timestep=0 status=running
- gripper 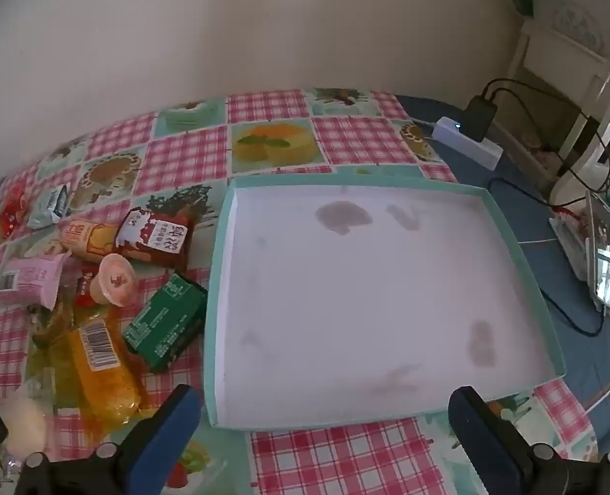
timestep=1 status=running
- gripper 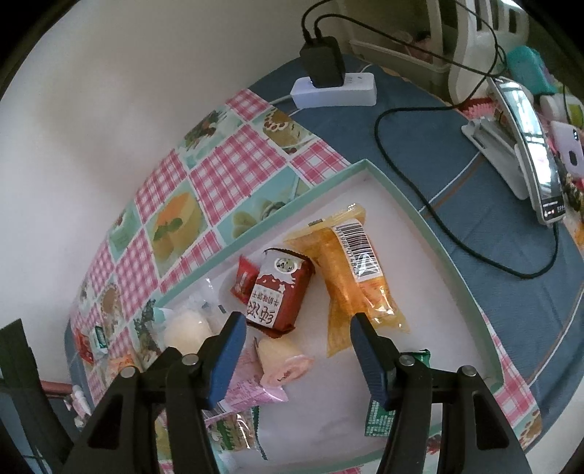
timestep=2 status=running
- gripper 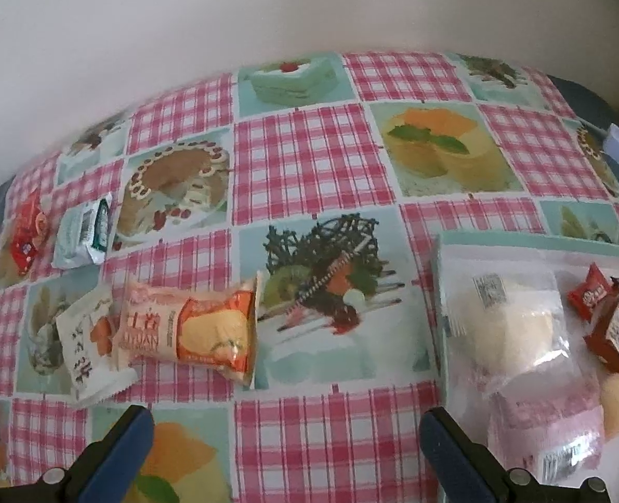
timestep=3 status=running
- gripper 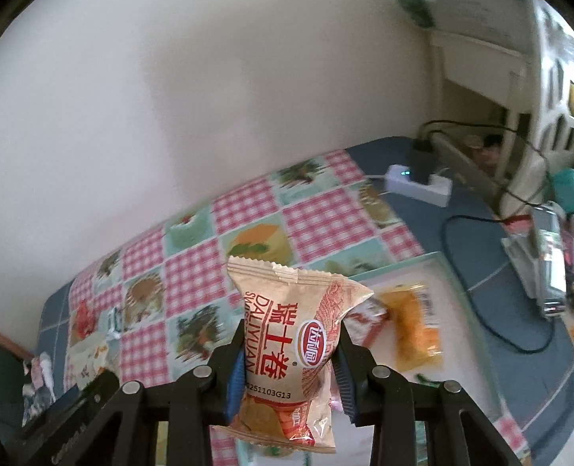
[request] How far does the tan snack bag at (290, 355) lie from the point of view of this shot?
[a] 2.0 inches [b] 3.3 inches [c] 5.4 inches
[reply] [b] 3.3 inches
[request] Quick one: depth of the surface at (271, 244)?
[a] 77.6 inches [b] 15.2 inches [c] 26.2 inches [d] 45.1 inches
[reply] [b] 15.2 inches
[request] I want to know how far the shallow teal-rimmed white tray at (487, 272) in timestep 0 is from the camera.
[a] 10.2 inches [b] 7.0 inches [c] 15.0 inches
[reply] [a] 10.2 inches
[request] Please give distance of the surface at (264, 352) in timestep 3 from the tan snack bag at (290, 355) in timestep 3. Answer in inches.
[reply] 0.4 inches
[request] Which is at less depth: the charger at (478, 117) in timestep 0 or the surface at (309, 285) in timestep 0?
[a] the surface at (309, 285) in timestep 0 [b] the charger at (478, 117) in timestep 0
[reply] [a] the surface at (309, 285) in timestep 0
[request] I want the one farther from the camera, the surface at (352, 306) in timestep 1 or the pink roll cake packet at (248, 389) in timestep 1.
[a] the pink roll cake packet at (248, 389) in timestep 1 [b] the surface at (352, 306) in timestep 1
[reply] [a] the pink roll cake packet at (248, 389) in timestep 1
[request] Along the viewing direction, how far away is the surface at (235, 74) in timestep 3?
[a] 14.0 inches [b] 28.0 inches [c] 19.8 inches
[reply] [a] 14.0 inches
